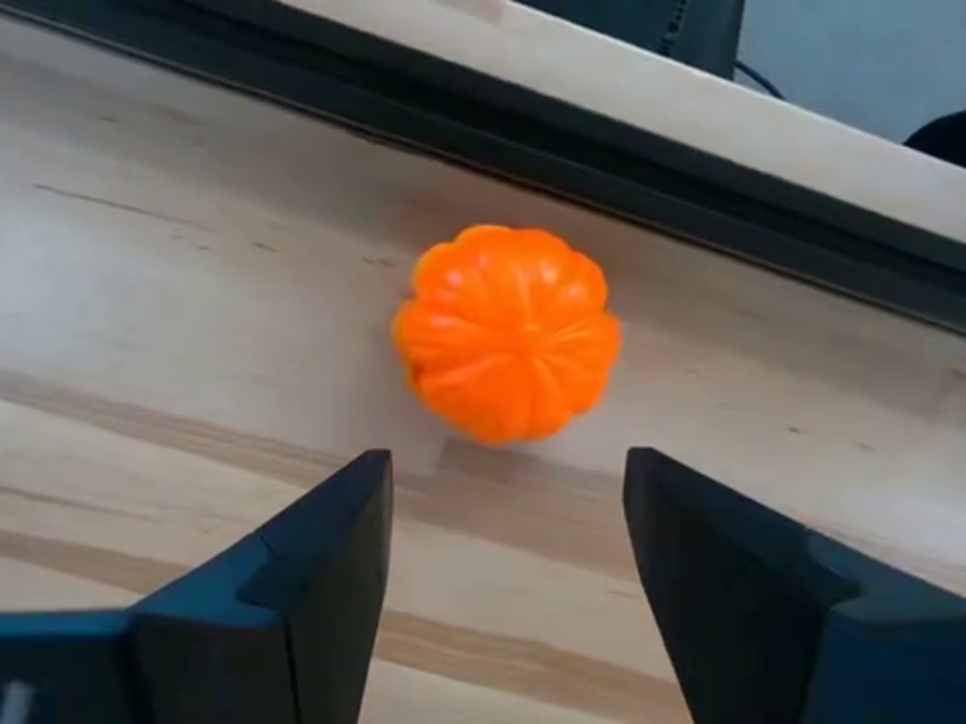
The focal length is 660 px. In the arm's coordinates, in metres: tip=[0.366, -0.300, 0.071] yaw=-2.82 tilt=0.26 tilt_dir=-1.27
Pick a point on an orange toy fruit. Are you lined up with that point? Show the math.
Orange toy fruit: at (508, 332)
Where the gripper would land: (499, 428)
Gap right in the picture ≈ 0.002 m
Gap up in the picture ≈ 0.022 m
Picture right, in the arm's axes = (cos(yaw), sin(yaw)) = (cos(-2.82), sin(-2.82)) = (-0.949, -0.316)
Picture up, in the arm's axes = (-sin(yaw), cos(yaw)) = (0.316, -0.949)
Move = gap right · picture right + gap up · picture up = 0.002 · (-0.949, -0.316) + 0.022 · (0.316, -0.949) = (0.005, -0.022) m
Goal = tip + move = (0.366, -0.300) + (0.005, -0.022) = (0.371, -0.322) m
Distance to move = √(0.005² + (-0.022)²) = 0.023 m
Lined up (within 0.02 m)? 0.023 ≥ 0.02, so no
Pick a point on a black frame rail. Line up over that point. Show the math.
Black frame rail: at (604, 149)
Where the gripper would land: (499, 428)
Gap right in the picture ≈ 0.029 m
Gap up in the picture ≈ 0.068 m
Picture right, in the arm's axes = (cos(yaw), sin(yaw)) = (cos(-2.82), sin(-2.82)) = (-0.949, -0.316)
Picture up, in the arm's axes = (-sin(yaw), cos(yaw)) = (0.316, -0.949)
Move = gap right · picture right + gap up · picture up = 0.029 · (-0.949, -0.316) + 0.068 · (0.316, -0.949) = (-0.006, -0.074) m
Goal = tip + move = (0.366, -0.300) + (-0.006, -0.074) = (0.360, -0.374) m
Distance to move = √((-0.006)² + (-0.074)²) = 0.074 m
Lined up before the move (within 0.02 m)? 0.074 ≥ 0.02, so no
